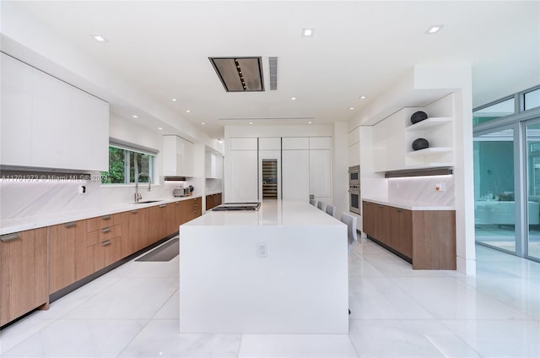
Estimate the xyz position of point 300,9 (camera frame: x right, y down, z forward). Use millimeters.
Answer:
(263, -1444, 2166)

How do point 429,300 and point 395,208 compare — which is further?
point 395,208

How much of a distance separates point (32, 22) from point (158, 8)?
113 centimetres

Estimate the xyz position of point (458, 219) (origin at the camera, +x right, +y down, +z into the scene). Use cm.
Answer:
(249, 53, 336)

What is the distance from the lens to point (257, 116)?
18.4 ft

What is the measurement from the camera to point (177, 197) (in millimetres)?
6262

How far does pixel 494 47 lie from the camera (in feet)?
9.28

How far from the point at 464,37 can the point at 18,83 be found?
4.33 m

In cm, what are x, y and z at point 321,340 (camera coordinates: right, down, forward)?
(38, 119, 187)

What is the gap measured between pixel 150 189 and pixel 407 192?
5.09 meters

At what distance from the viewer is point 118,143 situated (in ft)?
14.8

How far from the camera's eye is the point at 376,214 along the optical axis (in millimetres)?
4723

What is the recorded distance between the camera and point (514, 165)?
4148 mm

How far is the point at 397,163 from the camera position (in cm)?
423

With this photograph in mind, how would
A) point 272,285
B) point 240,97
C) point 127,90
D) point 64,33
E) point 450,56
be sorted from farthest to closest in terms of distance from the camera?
point 240,97, point 127,90, point 450,56, point 64,33, point 272,285

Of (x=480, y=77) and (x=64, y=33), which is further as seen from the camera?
(x=480, y=77)

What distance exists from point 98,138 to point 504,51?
16.6 feet

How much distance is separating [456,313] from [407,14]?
267cm

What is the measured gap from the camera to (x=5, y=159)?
2.21 metres

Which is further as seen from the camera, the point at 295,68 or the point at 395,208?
the point at 395,208

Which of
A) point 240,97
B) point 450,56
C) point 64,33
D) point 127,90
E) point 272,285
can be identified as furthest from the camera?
point 240,97

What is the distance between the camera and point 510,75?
3.57m

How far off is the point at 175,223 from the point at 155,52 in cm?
365
